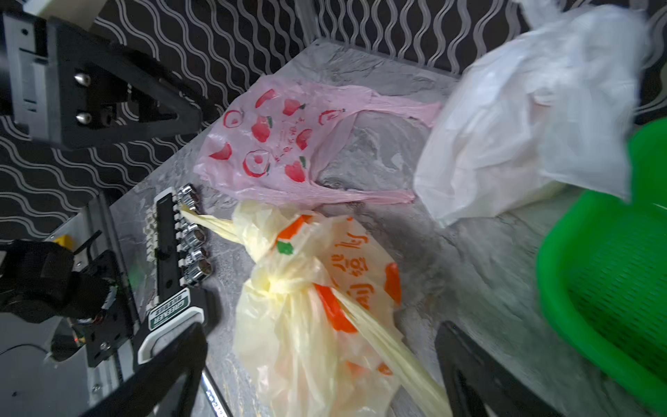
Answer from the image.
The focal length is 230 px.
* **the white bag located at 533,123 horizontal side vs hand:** right
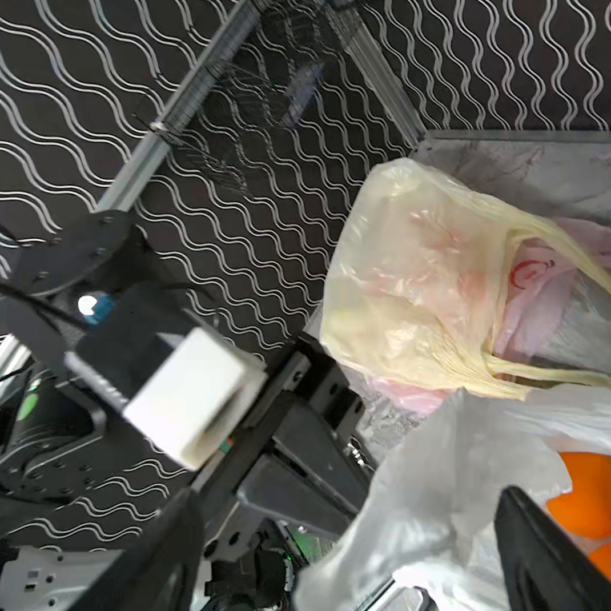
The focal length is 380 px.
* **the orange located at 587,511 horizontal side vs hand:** right
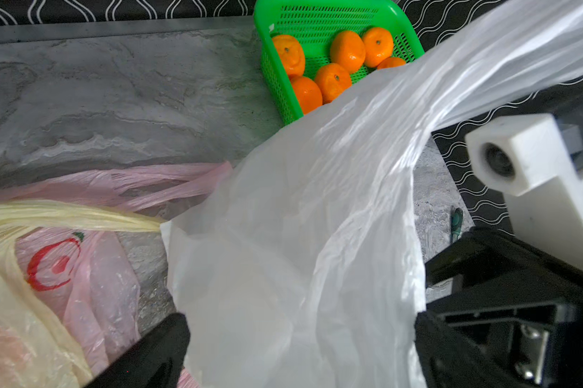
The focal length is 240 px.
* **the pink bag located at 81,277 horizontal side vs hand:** left
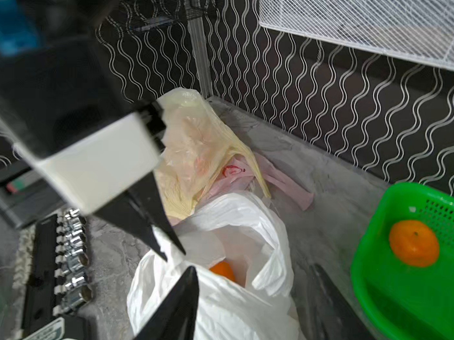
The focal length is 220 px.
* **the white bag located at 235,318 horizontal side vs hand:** left
